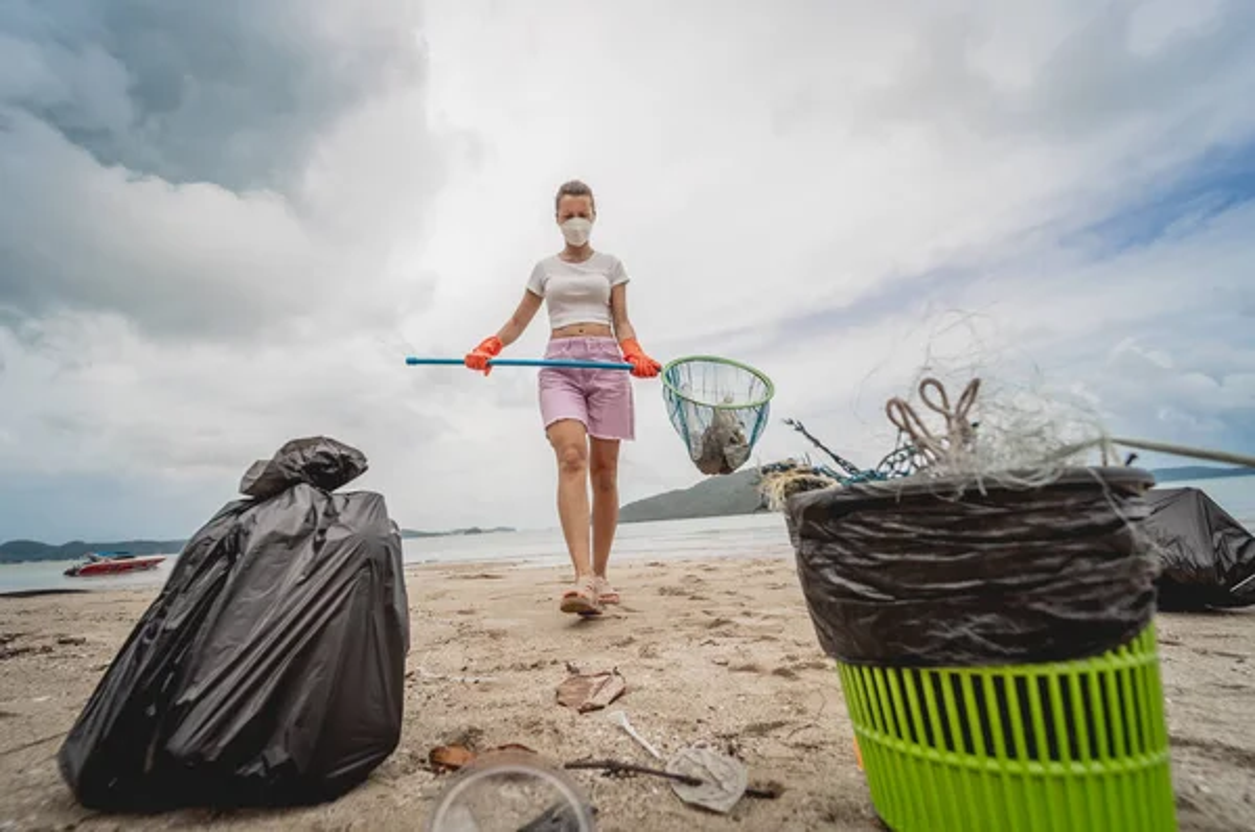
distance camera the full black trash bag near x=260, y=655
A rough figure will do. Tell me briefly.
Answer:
The full black trash bag near x=260, y=655 sits about 4 ft away.
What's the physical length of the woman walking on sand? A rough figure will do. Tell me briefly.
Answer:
Somewhere around 5 ft.
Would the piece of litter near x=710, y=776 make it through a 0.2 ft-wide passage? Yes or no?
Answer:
no
